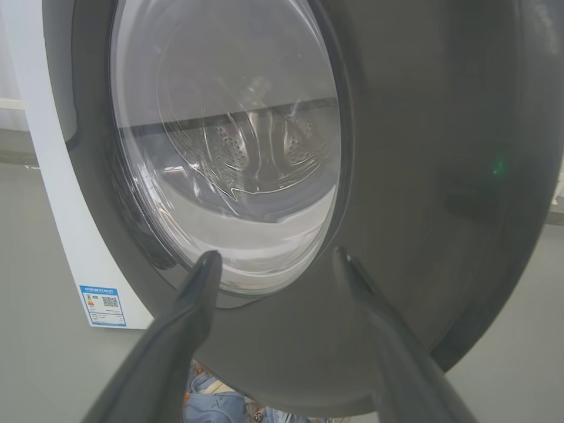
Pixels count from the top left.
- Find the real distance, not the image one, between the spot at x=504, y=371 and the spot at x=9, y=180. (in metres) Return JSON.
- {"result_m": 1.587}
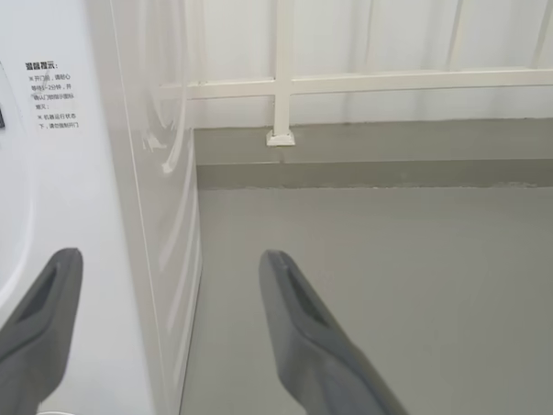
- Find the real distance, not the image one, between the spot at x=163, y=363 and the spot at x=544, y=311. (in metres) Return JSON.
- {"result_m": 0.597}
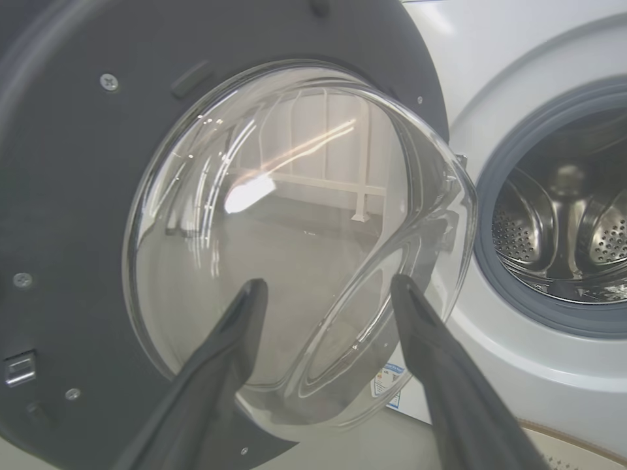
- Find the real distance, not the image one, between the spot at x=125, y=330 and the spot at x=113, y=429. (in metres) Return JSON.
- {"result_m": 0.064}
